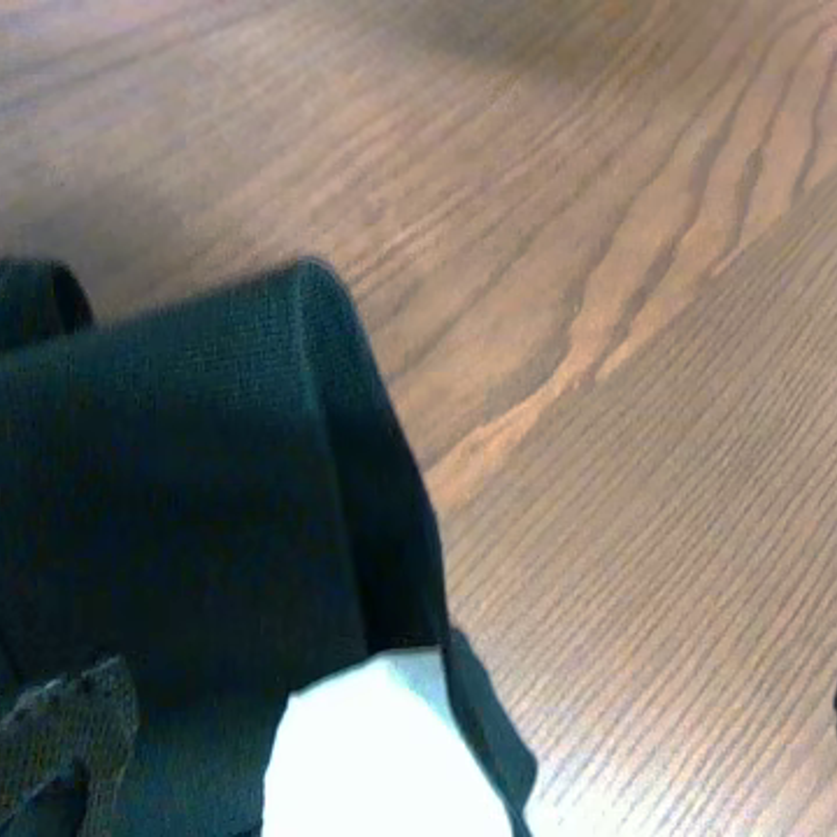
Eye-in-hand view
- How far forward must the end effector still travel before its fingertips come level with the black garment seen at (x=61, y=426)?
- 73 millimeters
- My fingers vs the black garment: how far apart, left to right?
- 91 millimeters to the left
